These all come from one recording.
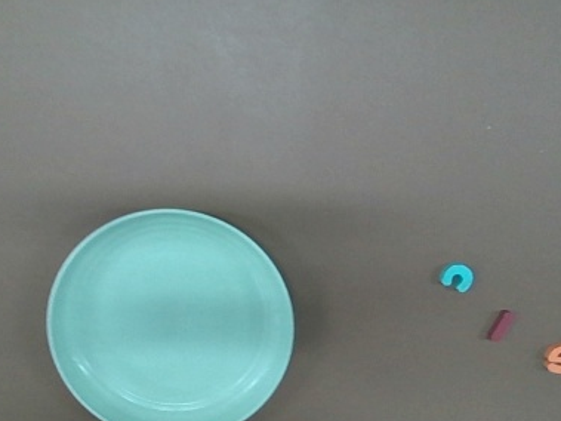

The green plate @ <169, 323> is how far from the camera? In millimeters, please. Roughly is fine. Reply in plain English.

It's roughly 472 millimeters from the lens.

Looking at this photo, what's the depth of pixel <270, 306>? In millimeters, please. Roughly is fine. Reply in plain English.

Approximately 469 millimeters.

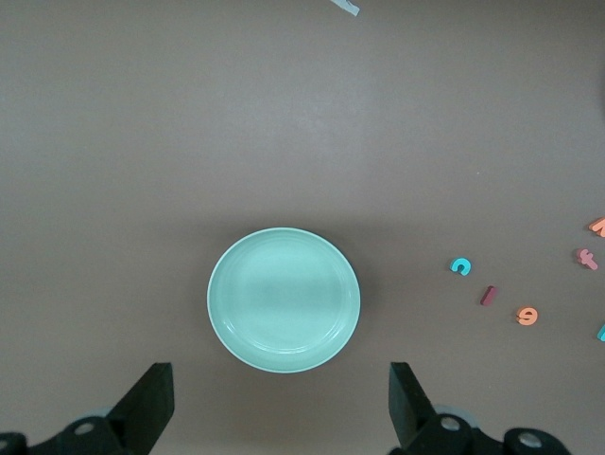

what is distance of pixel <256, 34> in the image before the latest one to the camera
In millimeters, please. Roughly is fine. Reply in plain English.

It's about 445 millimeters away.

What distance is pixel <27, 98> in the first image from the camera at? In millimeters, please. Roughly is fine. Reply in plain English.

435 millimeters.

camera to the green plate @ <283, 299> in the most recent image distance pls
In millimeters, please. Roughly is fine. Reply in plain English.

The depth is 494 millimeters.

